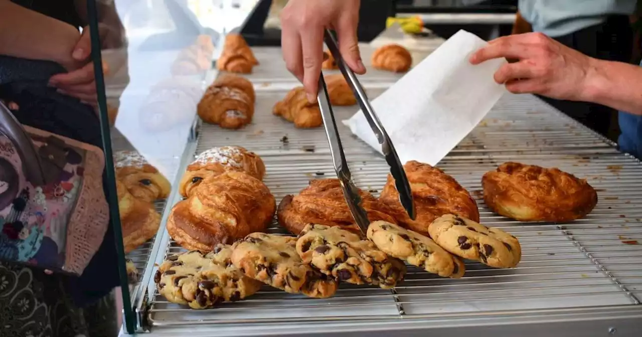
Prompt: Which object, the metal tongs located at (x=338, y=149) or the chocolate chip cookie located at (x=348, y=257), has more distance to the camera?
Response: The metal tongs is the farther one.

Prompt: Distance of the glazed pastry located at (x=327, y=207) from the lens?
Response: It's about 74.6cm away.

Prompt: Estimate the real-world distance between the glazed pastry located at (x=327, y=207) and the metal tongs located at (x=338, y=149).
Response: roughly 6.0cm

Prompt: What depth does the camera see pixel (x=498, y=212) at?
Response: Depth: 82.8cm.

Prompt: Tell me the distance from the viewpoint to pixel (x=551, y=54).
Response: Around 89.9cm.

